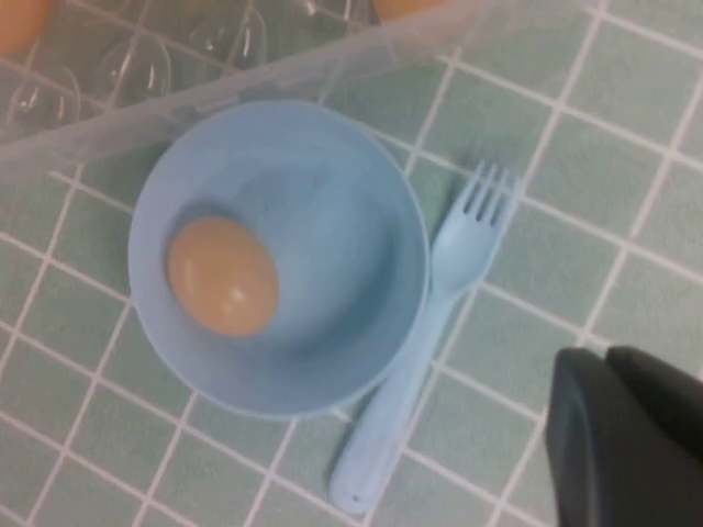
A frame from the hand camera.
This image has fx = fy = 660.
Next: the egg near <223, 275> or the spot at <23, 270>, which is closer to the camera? The egg near <223, 275>
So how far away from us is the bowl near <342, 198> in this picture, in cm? About 29.6cm
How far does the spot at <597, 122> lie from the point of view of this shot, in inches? About 10.9in
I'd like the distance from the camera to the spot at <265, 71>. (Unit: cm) About 24.3cm
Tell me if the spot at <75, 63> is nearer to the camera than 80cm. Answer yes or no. Yes
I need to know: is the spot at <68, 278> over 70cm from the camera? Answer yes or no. No
